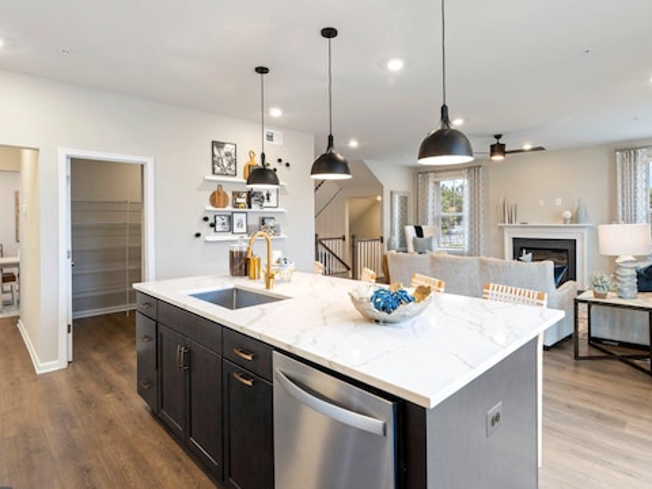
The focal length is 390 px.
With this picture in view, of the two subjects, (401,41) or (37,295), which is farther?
(37,295)

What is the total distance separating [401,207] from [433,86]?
5486 millimetres

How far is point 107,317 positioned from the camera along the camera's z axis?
5.84 metres

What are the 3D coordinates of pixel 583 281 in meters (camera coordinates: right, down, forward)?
(4.62, 0.66, 6.76)

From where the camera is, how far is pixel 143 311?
9.15 feet

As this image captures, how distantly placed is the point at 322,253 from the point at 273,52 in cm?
606

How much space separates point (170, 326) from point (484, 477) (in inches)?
72.1

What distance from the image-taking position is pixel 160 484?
7.04 ft

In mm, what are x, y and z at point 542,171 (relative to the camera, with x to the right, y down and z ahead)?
(4204, -1410, 7265)

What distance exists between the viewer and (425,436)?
1081mm

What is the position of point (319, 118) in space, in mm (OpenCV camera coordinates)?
(-63, -1604, 4951)

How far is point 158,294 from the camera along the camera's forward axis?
2.56 m

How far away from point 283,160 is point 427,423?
15.5 feet

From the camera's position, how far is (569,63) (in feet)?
10.3

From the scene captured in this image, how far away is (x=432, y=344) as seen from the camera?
4.71 feet

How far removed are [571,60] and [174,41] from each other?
10.4 feet

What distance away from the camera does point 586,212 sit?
668cm

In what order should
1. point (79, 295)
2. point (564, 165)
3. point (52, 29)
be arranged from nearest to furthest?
1. point (52, 29)
2. point (79, 295)
3. point (564, 165)

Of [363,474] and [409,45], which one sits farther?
[409,45]

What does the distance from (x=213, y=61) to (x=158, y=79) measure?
74 cm

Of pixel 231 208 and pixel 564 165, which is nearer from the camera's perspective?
pixel 231 208

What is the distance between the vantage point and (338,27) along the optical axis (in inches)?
104

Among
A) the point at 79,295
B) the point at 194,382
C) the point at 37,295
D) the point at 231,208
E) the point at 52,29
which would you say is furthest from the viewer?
the point at 79,295
